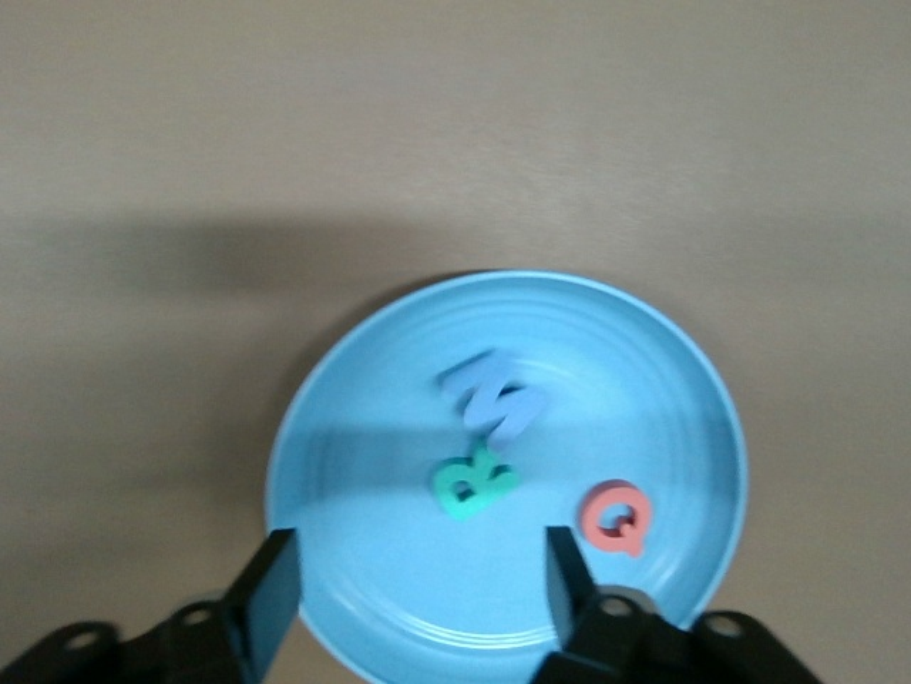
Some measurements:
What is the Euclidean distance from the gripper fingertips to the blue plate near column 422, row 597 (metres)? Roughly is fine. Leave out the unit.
0.10
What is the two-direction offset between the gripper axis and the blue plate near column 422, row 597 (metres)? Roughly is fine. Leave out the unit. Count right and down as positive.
[-0.01, 0.07]
